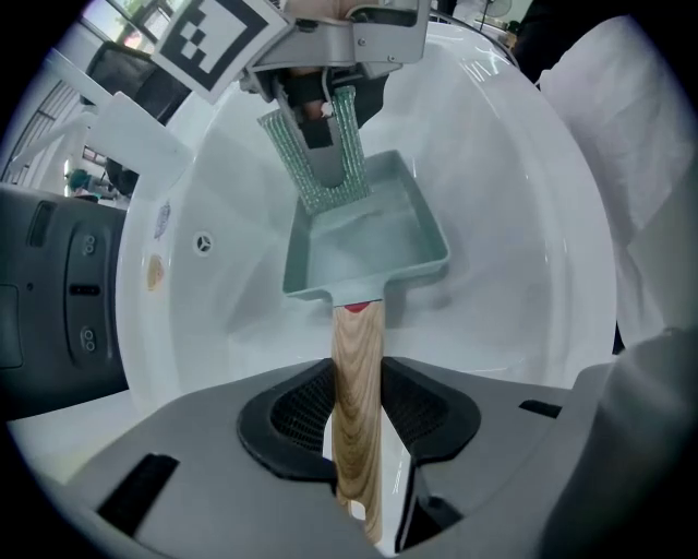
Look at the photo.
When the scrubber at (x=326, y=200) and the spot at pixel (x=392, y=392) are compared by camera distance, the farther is the scrubber at (x=326, y=200).
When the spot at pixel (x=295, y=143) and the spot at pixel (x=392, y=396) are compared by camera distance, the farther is the spot at pixel (x=295, y=143).
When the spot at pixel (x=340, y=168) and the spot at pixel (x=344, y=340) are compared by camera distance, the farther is the spot at pixel (x=340, y=168).
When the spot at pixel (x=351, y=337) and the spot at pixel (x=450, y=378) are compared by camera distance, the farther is the spot at pixel (x=351, y=337).
